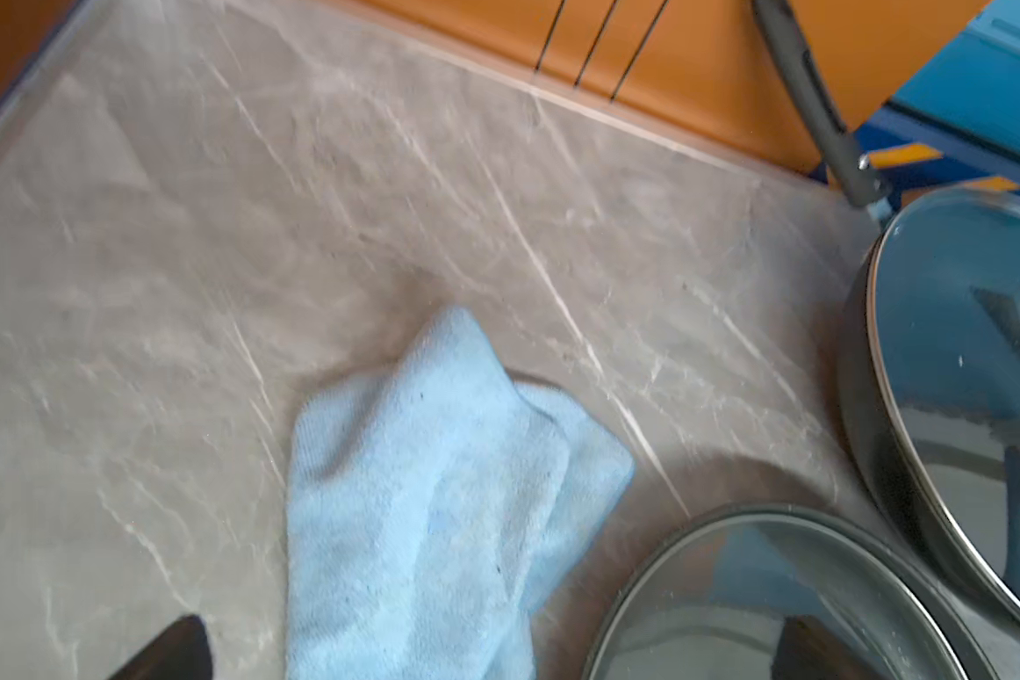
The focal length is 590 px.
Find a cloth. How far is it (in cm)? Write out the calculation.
Pixel: (404, 575)
Opposite edges: (287, 537), (533, 649)
Size in the image = √((533 − 287)² + (649 − 537)²) = 270 px
Physical size ≈ 14.0 cm
Distance from the camera = focal length × physical size / size in the image = 590 × 14.0 / 270 = 30.6 cm
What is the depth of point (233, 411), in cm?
33.1
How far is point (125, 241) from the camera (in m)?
0.352
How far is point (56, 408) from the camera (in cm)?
30.8
